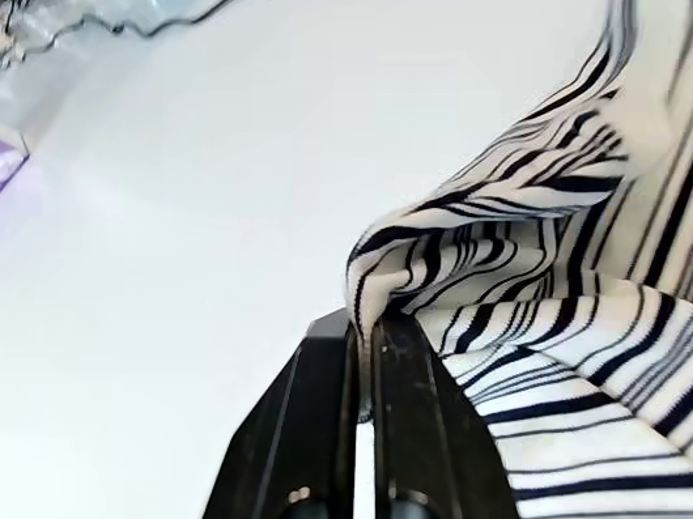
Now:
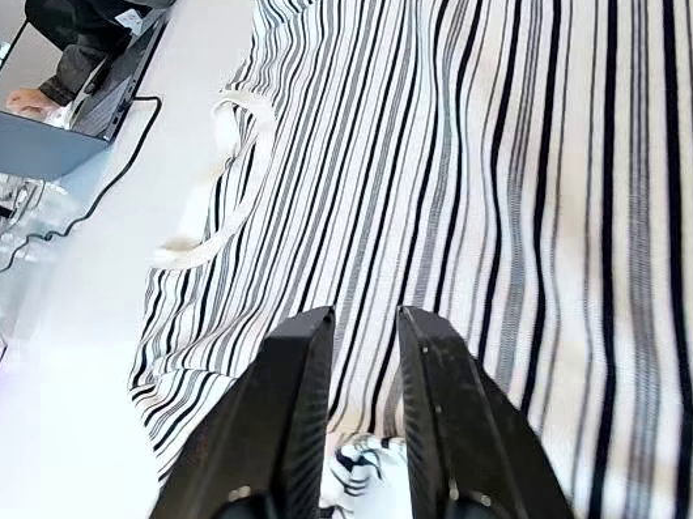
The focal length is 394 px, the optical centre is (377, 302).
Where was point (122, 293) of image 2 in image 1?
[256, 173]
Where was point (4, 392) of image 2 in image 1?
[17, 224]
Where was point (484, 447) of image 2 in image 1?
on the gripper
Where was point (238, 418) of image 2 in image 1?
on the gripper
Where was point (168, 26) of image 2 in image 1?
out of view
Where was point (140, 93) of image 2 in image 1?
out of view
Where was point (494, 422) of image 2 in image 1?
on the gripper
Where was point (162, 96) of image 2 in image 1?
out of view
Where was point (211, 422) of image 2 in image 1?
on the gripper
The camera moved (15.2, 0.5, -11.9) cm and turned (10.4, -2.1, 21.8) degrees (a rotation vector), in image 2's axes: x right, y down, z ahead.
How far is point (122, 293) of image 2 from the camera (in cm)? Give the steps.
Match in image 1: (256, 173)
Lens distortion: small
With the camera's turn undone = (256, 173) rotated by (-10.4, 2.1, -21.8) degrees = (250, 296)
Shift in x = 250 - 122 = 128 px
Pixels from centre = 250 - 377 = -127 px
Depth = (focal length * move right - pixels from centre * move ahead) / shift = (394 * 15.2 - (-127) * (-11.9)) / 128 = (5988.8 - 1511.3) / 128 = 4477.5 / 128 = 35.0 cm
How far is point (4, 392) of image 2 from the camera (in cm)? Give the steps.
Match in image 1: (17, 224)
Lens distortion: small
With the camera's turn undone = (17, 224) rotated by (-10.4, 2.1, -21.8) degrees = (49, 429)
Shift in x = 49 - 4 = 45 px
Pixels from centre = 49 - 377 = -328 px
Depth = (focal length * move right - pixels from centre * move ahead) / shift = (394 * 15.2 - (-328) * (-11.9)) / 45 = (5988.8 - 3903.2) / 45 = 2085.6 / 45 = 46.3 cm
